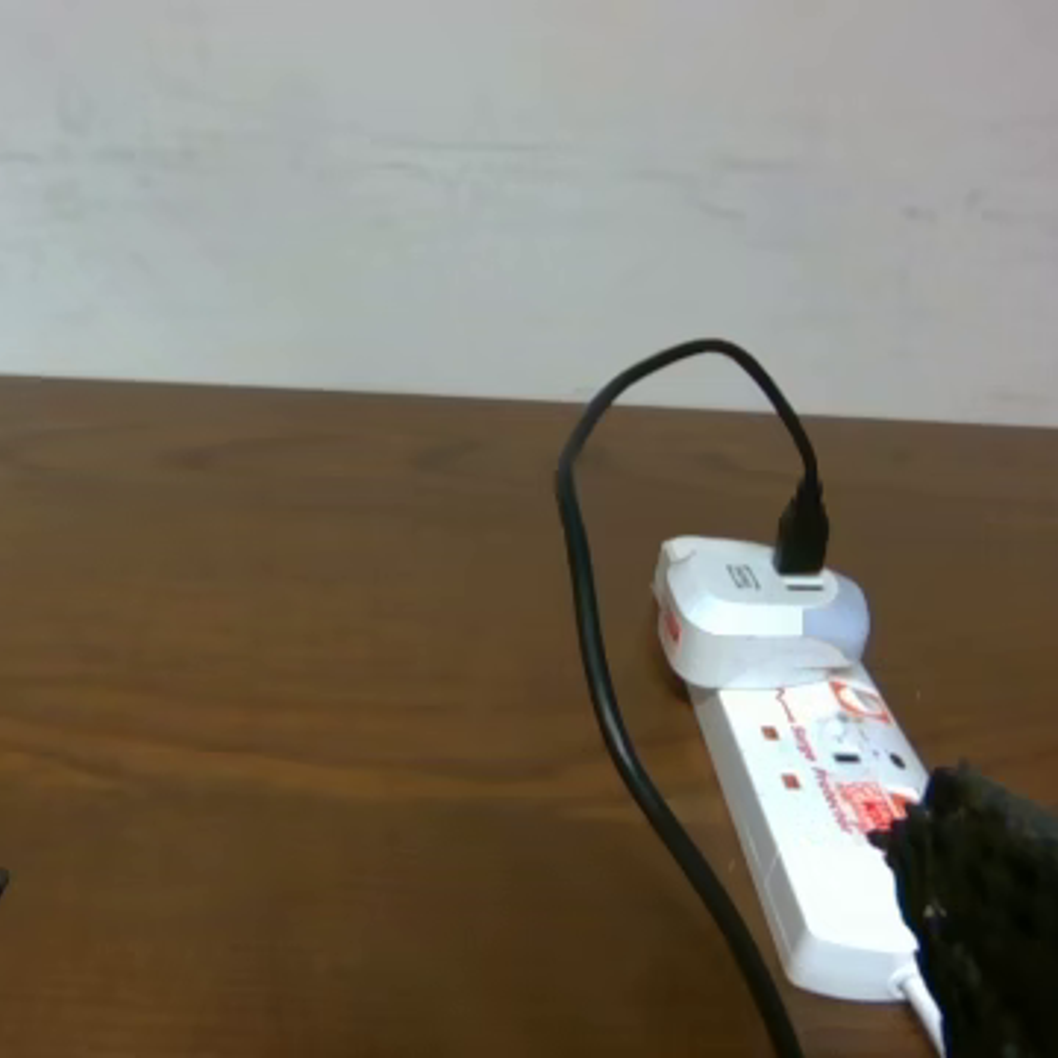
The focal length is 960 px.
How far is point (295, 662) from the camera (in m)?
0.385
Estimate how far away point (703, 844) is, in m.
0.311
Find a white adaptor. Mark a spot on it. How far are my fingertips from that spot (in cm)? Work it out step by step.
Where the fingertips would meet: pixel (406, 875), depth ≈ 9.5 cm
White adaptor: pixel (759, 630), depth ≈ 33.1 cm
Ahead = object depth - fingertip depth = 33.1 - 9.5 = 23.6 cm
Right of the fingertips ≈ 12.2 cm
Down from the fingertips ≈ 0.2 cm
Straight-line distance = √(ahead² + right² + down²) = √(23.6² + 12.2² + 0.2²) = 26.6 cm
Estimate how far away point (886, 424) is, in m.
0.613
